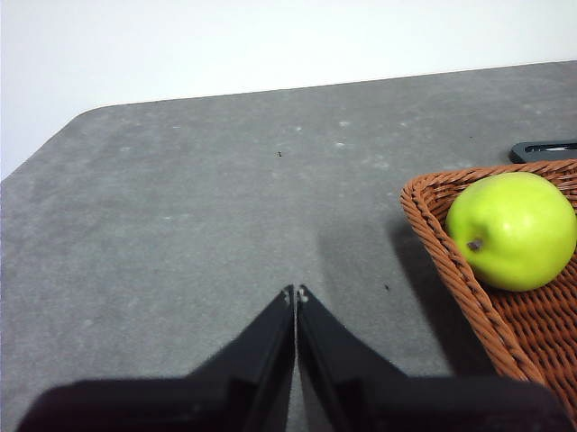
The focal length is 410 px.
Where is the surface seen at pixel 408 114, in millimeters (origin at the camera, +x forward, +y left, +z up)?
(596, -165, 148)

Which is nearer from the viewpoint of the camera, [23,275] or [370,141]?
[23,275]

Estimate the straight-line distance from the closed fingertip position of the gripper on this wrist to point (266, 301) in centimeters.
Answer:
16.8

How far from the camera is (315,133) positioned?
563 millimetres

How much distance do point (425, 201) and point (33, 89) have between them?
2.363 ft

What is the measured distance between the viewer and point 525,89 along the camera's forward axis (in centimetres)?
64.5

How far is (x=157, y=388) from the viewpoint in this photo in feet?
0.182

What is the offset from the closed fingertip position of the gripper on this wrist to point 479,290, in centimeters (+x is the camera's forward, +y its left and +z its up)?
(6.6, -8.9, -0.9)

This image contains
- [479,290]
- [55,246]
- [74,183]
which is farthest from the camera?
[74,183]

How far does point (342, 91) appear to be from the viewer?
71.4cm

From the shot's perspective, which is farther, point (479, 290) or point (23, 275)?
point (23, 275)

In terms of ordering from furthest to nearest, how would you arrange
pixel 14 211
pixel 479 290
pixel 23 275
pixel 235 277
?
pixel 14 211, pixel 23 275, pixel 235 277, pixel 479 290

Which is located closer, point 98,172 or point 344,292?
point 344,292

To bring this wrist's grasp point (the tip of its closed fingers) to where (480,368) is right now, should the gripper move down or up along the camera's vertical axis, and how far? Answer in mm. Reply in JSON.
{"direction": "down", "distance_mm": 61}

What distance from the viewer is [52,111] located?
0.735m

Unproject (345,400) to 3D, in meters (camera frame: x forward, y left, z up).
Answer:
(0.066, -0.008, -0.029)

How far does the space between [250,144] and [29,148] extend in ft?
1.595

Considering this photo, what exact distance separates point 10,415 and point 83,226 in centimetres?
20.4

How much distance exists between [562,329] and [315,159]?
316mm

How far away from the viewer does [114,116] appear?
693 millimetres

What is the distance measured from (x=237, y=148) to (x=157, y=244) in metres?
0.209

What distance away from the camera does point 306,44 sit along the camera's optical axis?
28.12 inches

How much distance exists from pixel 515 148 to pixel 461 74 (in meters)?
0.338

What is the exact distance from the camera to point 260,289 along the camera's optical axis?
308mm

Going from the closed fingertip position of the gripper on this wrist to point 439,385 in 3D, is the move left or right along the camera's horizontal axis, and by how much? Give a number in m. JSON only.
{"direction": "right", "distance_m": 0.020}

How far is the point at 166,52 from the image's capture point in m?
0.701

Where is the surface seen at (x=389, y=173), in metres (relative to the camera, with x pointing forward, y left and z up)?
(0.449, -0.104, 0.048)
